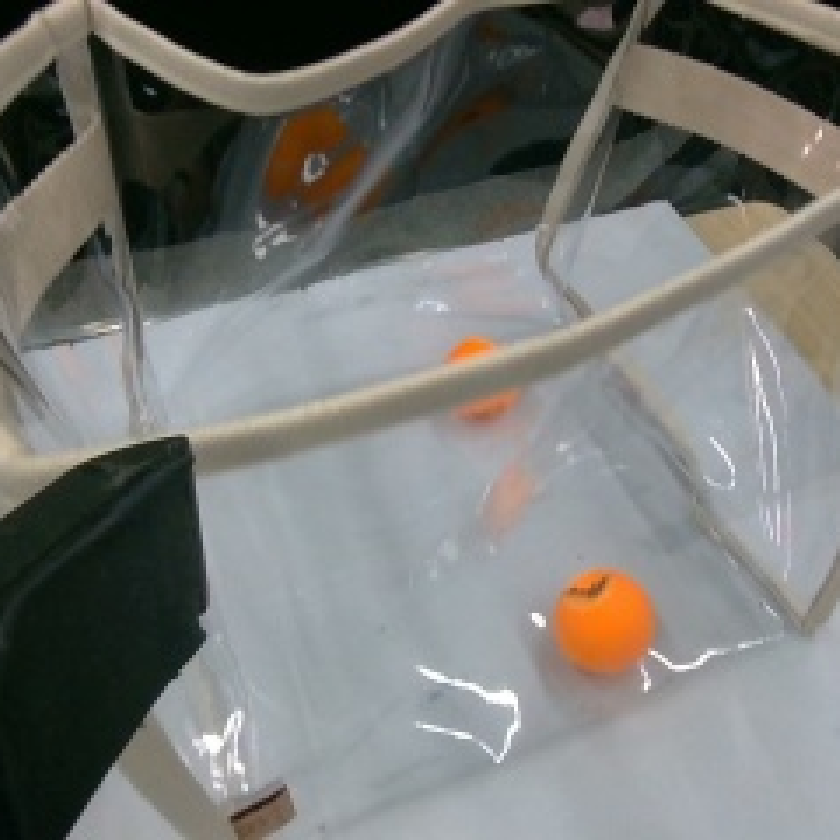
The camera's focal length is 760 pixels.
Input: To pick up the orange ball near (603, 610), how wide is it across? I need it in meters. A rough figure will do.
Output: About 0.04m across.
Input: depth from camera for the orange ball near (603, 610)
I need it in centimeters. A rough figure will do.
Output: Looks like 29cm.
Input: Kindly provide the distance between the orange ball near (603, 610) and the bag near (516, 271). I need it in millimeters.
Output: 231mm or so.
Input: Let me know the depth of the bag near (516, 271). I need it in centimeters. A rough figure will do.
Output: It's about 45cm away.
